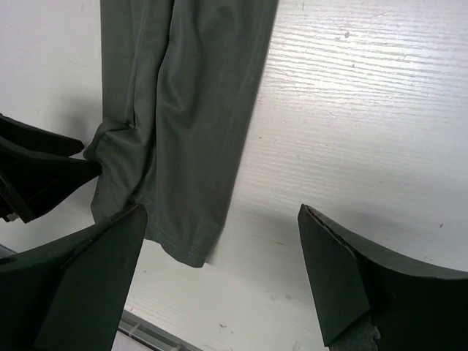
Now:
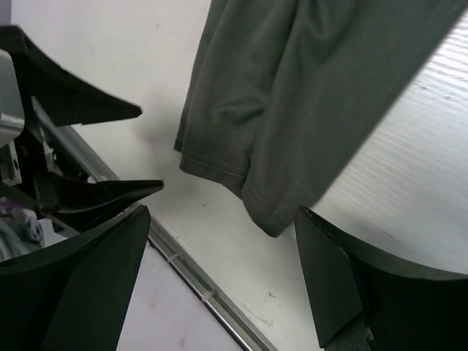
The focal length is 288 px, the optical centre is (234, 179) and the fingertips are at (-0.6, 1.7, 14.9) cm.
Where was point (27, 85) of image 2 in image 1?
out of view
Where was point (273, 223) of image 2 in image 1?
[194, 257]
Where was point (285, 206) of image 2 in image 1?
[198, 240]
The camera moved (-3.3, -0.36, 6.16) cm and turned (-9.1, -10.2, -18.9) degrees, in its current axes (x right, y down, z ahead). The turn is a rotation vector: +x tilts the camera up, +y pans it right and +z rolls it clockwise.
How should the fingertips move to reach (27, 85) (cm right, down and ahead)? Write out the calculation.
Match in image 1: out of view, so can't triangulate
Estimated depth ≈ 20.0 cm
Right of the camera ≈ -14.6 cm
Down from the camera ≈ -6.6 cm
Offset = (right, down, depth) - fingertips = (-14.6, -6.6, 20.0) - (-0.6, 1.7, 14.9) = (-14.0, -8.3, 5.1) cm
Between the fingers? no
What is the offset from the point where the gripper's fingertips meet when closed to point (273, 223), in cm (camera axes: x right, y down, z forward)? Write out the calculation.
Match in image 1: (194, 257)
Lens distortion: small
Corrected for the turn = (194, 257) rotated by (9.1, 10.2, 18.9) degrees = (230, 201)
Shift in x = 230 - 273 = -43 px
Pixels from centre = 230 - 234 = -4 px
Depth = (focal length × move right - pixels from centre × move ahead) / shift = (288 × (-3.3) - (-4) × 6.16) / (-43) = (-950.4 - (-24.64)) / (-43) = -925.76 / (-43) = 21.5 cm
Right of the camera = (x - centre x) × depth / focal length = (273 - 234) × 21.5 / 288 = 2.9 cm
Down from the camera = (y - centre y) × depth / focal length = (223 - 179) × 21.5 / 288 = 3.3 cm
Offset = (right, down, depth) - fingertips = (2.9, 3.3, 21.5) - (-0.6, 1.7, 14.9) = (3.5, 1.6, 6.6) cm
Between the fingers? no
